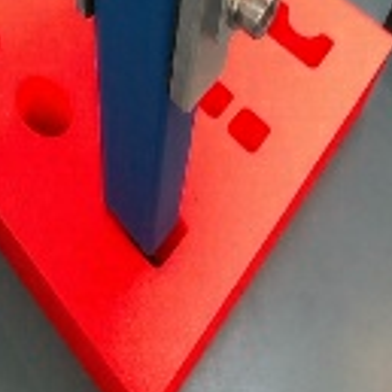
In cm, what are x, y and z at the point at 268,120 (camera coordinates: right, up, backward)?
(3.8, 3.1, -26.4)

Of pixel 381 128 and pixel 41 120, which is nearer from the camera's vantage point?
pixel 41 120

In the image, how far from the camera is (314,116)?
0.884ft

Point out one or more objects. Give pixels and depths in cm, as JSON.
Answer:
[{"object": "red block", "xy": [25, 196], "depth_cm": 22.3}, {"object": "long blue bar", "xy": [147, 74], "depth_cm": 14.3}]

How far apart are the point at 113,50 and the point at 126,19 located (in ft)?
0.048

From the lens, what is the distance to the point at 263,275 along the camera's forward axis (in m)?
0.282

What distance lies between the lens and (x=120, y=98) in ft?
0.529

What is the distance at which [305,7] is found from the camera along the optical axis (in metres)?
0.305

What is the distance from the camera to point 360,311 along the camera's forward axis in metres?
0.283

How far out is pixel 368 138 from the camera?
33.5cm

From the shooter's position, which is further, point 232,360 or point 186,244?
point 232,360

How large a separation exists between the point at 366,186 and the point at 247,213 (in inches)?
4.47

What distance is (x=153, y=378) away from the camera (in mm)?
201

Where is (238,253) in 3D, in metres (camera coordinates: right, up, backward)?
(0.019, -0.019, -0.229)

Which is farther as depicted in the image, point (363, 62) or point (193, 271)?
point (363, 62)

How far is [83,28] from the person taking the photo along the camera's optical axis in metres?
0.271

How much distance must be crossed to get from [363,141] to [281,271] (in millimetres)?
98

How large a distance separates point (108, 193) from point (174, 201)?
0.101 feet
